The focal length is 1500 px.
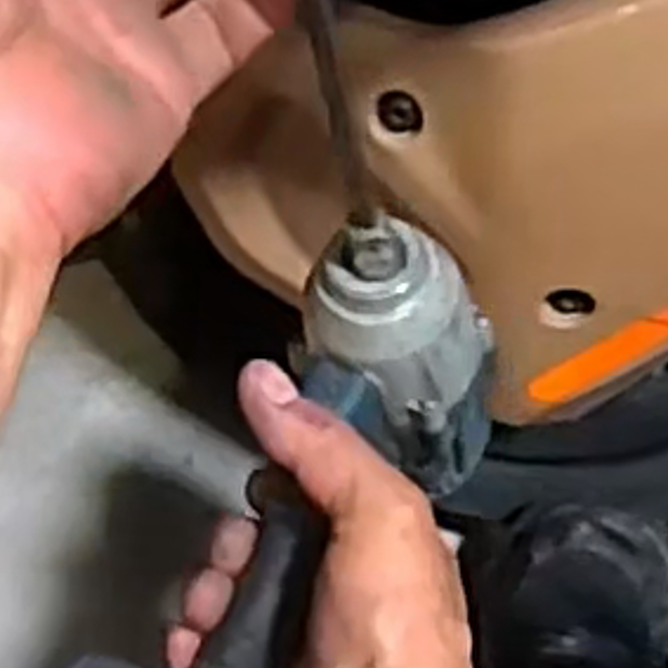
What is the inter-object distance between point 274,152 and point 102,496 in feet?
1.02

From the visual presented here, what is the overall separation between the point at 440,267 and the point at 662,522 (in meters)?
0.32

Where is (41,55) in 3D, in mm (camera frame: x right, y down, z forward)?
(-63, -60, 326)

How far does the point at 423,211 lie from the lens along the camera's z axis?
547 millimetres

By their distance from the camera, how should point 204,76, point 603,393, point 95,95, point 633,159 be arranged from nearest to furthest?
point 95,95 → point 204,76 → point 633,159 → point 603,393

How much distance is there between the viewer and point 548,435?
2.490 feet

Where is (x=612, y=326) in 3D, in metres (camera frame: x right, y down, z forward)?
(0.106, -0.002, 0.579)

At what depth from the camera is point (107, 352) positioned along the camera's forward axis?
2.847ft

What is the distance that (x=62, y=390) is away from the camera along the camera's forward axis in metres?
0.85

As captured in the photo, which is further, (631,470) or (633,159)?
(631,470)

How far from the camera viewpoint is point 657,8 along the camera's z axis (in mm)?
489

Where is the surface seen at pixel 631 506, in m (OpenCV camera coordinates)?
(0.147, 0.086, 0.747)

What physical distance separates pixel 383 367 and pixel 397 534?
0.195 ft

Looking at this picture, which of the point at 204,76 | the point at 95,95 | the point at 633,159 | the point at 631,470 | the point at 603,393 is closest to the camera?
the point at 95,95

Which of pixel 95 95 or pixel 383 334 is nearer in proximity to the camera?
pixel 95 95

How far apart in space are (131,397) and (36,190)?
545 millimetres

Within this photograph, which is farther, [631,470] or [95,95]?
[631,470]

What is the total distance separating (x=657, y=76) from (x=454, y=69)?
6.7cm

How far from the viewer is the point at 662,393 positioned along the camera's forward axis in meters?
0.73

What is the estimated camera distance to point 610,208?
53.7 centimetres

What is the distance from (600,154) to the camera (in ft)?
1.71

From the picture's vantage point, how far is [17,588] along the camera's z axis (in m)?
0.82

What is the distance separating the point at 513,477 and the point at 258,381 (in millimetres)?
314
